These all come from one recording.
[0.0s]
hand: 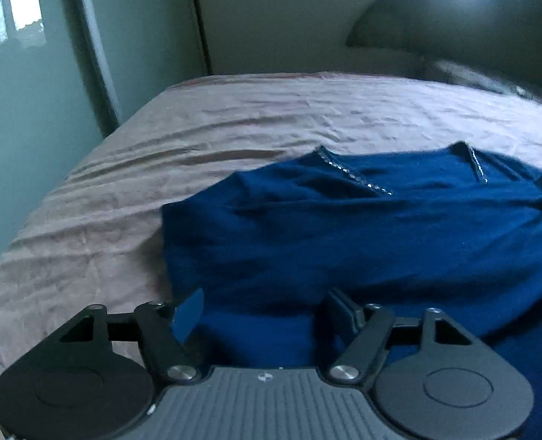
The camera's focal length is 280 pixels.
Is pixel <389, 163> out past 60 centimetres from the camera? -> no
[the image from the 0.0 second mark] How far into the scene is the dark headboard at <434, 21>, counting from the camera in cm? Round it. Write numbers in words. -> ninety-five centimetres
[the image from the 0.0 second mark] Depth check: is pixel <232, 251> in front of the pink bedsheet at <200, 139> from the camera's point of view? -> yes
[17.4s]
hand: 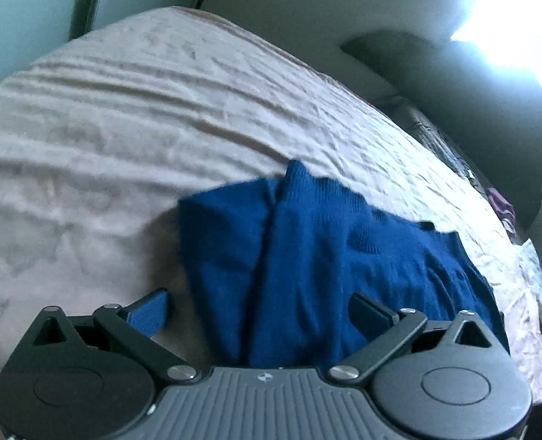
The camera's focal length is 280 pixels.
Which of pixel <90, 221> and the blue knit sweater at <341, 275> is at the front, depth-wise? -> pixel <90, 221>
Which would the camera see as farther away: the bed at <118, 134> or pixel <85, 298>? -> the bed at <118, 134>
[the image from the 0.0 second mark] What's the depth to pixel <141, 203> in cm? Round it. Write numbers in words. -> twenty-four centimetres
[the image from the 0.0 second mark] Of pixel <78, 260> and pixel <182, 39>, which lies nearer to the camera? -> pixel <78, 260>
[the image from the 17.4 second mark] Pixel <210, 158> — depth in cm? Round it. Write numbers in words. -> twenty-two centimetres
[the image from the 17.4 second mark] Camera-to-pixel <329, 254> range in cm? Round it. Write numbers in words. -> twenty centimetres
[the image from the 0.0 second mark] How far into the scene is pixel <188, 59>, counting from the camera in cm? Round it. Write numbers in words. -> one hundred seventeen centimetres
